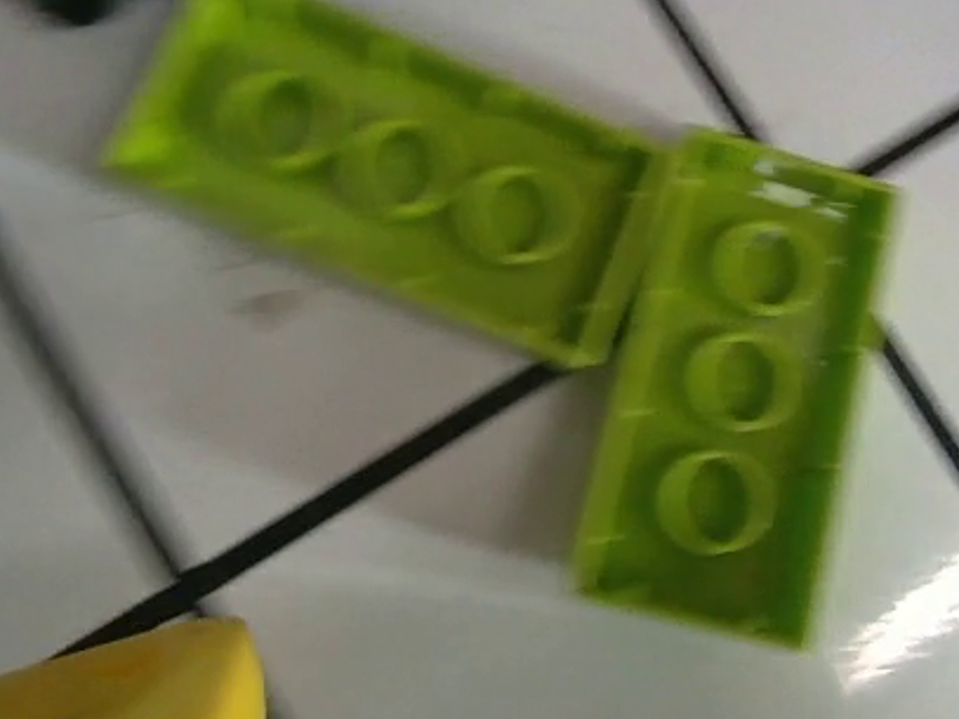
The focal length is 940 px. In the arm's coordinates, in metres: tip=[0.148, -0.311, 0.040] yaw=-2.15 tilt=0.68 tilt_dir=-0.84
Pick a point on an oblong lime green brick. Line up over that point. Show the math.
Oblong lime green brick: pixel (305, 126)
Where the gripper would land: (580, 627)
Error right in the image ≈ -0.038 m
Error up in the image ≈ 0.064 m
Image right, in the arm's axes = (cos(yaw), sin(yaw)) = (cos(-2.15), sin(-2.15)) = (-0.547, -0.837)
Image up, in the arm's axes = (-sin(yaw), cos(yaw)) = (0.837, -0.547)
Move = error right × image right + error up × image up = -0.038 × (-0.547, -0.837) + 0.064 × (0.837, -0.547) = (0.074, -0.003) m
Goal = tip + move = (0.148, -0.311) + (0.074, -0.003) = (0.222, -0.314) m
Length of the move = √(0.074² + (-0.003)²) = 0.074 m
Already lined up (within 0.02 m)? 0.074 ≥ 0.02, so no
